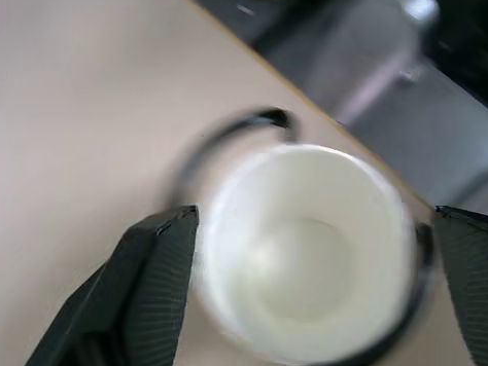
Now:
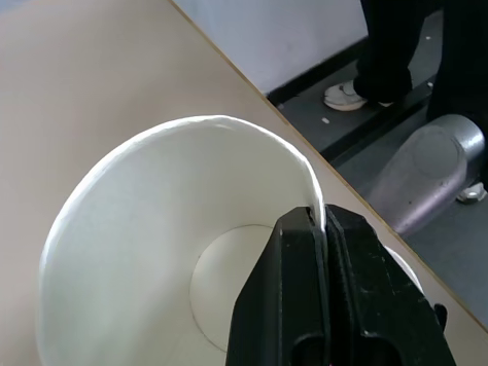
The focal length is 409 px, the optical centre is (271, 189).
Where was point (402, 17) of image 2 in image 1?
out of view
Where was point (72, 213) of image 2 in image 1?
moved
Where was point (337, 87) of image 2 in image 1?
out of view
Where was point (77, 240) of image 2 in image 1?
moved
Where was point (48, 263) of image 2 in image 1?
moved
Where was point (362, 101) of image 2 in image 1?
out of view
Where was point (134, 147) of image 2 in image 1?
moved
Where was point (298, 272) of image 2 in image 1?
on the gripper
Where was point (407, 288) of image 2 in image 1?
on the gripper
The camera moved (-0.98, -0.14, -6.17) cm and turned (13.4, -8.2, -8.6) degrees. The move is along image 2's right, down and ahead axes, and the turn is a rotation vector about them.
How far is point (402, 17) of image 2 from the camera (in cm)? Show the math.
Match in image 1: out of view, so can't triangulate
Estimated depth ≈ 89.0 cm
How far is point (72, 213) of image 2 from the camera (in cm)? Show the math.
Match in image 1: it moved, so can't triangulate
Estimated depth ≈ 9.8 cm
